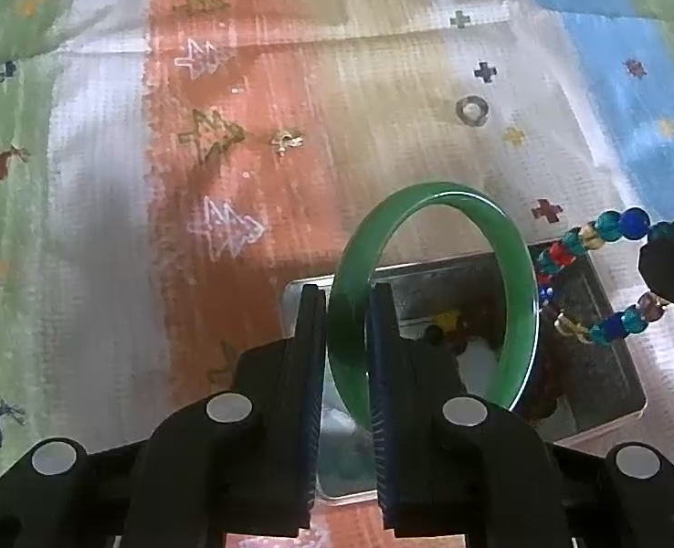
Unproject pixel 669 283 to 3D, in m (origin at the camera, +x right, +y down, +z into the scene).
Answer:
(0.093, 0.006, 0.138)

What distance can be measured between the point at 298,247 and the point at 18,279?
0.157 metres

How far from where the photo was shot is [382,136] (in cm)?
33.9

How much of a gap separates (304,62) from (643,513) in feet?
1.150

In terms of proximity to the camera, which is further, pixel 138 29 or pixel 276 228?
pixel 138 29

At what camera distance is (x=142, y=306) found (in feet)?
0.897

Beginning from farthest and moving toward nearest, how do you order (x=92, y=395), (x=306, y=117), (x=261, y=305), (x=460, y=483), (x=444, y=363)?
(x=306, y=117) > (x=261, y=305) > (x=92, y=395) > (x=444, y=363) > (x=460, y=483)

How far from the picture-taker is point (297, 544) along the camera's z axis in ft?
0.772

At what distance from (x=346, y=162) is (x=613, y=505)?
286mm

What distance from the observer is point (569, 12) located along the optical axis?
1.320ft

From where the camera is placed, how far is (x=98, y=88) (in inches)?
12.96

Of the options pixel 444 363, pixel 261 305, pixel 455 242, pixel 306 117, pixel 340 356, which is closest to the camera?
pixel 444 363

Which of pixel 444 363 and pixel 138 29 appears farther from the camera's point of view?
pixel 138 29

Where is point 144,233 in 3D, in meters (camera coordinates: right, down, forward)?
(-0.104, -0.019, 0.291)

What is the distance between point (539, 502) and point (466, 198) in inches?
3.63

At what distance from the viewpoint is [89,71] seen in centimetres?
33.4

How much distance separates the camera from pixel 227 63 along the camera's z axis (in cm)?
35.1

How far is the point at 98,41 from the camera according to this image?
1.136 feet

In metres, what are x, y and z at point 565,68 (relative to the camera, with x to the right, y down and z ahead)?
(0.171, -0.146, 0.371)

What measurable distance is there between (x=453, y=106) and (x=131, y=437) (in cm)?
27.7

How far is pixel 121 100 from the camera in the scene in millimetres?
328

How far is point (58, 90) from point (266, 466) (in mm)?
337

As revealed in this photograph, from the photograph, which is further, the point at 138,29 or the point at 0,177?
the point at 138,29
